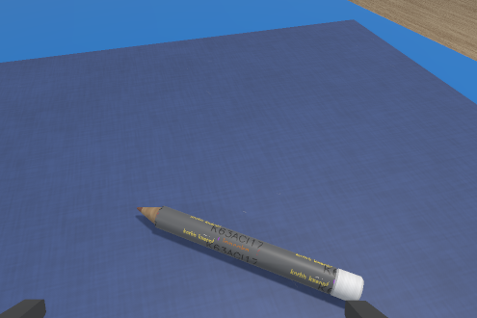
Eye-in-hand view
Q: How far would my fingertips travel in a straight line to get to the marker?
A: Close to 0.054 metres.
Q: How far in the gripper's pointing direction does pixel (327, 311) lie beyond the fingertips?
A: Roughly 0.033 metres.
Q: What about pixel (96, 186), within 0.06 metres of the jaw tips? Return a boolean.
A: false
Q: I'm aiming for pixel (327, 311): left or right from here?
A: It's right for pixel (327, 311).
